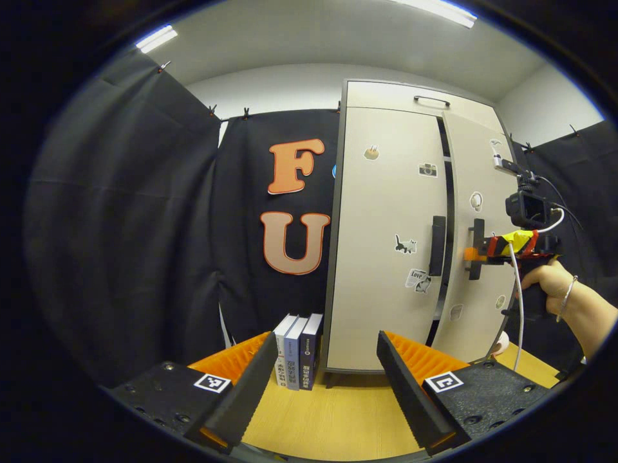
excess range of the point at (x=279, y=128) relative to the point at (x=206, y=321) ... 6 inches
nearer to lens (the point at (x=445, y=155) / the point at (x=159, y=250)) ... the point at (x=445, y=155)
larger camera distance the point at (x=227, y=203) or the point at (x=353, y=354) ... the point at (x=227, y=203)
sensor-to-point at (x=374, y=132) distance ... 18 inches
